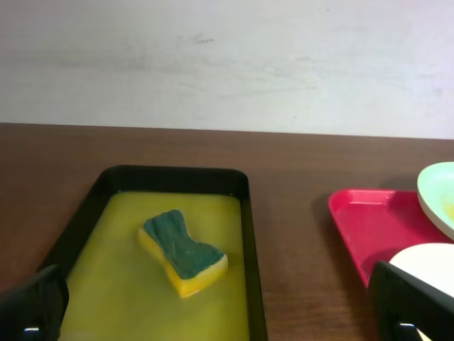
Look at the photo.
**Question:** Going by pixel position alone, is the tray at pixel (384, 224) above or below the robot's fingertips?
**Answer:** above

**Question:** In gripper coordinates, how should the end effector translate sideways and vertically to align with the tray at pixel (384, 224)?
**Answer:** right: 205 mm, then down: 155 mm

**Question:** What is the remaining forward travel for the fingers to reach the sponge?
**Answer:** 142 mm

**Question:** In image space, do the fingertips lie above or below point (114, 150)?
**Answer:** below

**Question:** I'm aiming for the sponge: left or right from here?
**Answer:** left

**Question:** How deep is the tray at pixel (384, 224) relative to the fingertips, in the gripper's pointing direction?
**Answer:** 245 mm

